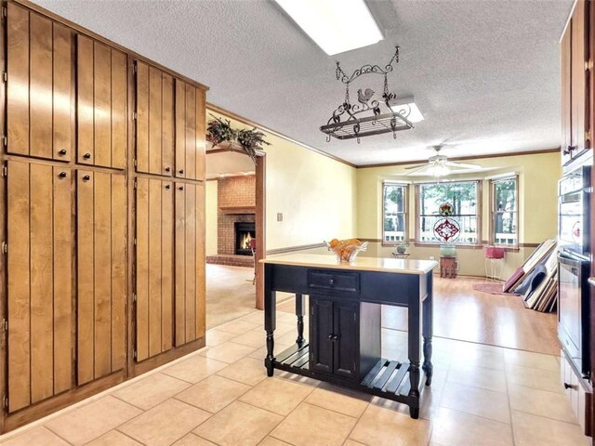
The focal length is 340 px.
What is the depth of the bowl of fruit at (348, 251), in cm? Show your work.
Opposite edges: (324, 243), (367, 242)
Physical size: about 32.2 cm
Size in pixels = sqrt((367 - 324)^2 + (243 - 242)^2) = 43 px
Depth = focal length * physical size / size in pixels = 340 * 32.2 / 43 = 254.6 cm
